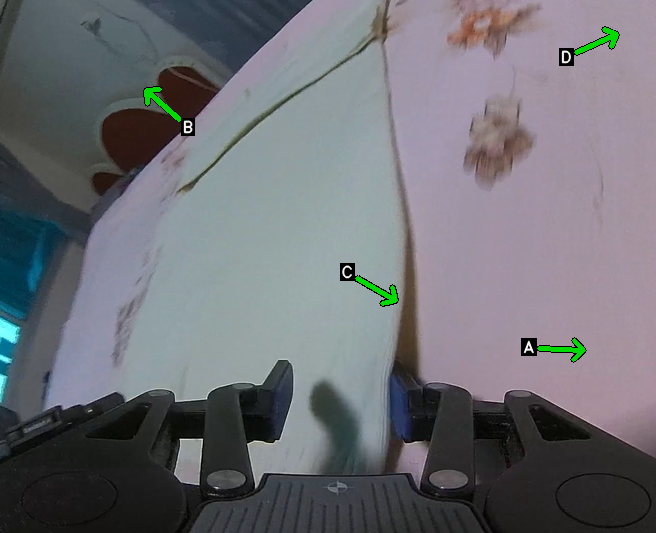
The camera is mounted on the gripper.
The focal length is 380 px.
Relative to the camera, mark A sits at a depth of 121 mm.
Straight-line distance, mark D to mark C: 232 mm.
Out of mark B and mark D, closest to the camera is mark D.
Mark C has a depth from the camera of 195 mm.
